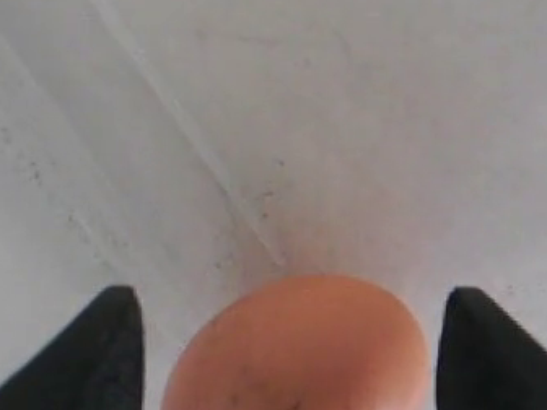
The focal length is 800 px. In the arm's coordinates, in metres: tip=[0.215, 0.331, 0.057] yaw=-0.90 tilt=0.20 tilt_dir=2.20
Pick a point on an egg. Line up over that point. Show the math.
Egg: at (297, 392)
Where the gripper would land: (343, 202)
Error right in the image ≈ -0.003 m
Error up in the image ≈ -0.020 m
Image right, in the arm's axes = (cos(yaw), sin(yaw)) = (cos(-0.90), sin(-0.90)) = (0.622, -0.783)
Image up, in the arm's axes = (-sin(yaw), cos(yaw)) = (0.783, 0.622)
Move = error right * image right + error up * image up = -0.003 * (0.622, -0.783) + (-0.020) * (0.783, 0.622) = (-0.018, -0.010) m
New position = tip + move = (0.215, 0.331) + (-0.018, -0.010) = (0.197, 0.321) m
Length of the move = sqrt((-0.018)^2 + (-0.010)^2) = 0.021 m
Lined up before moving (within 0.02 m)? 0.021 >= 0.02, so no
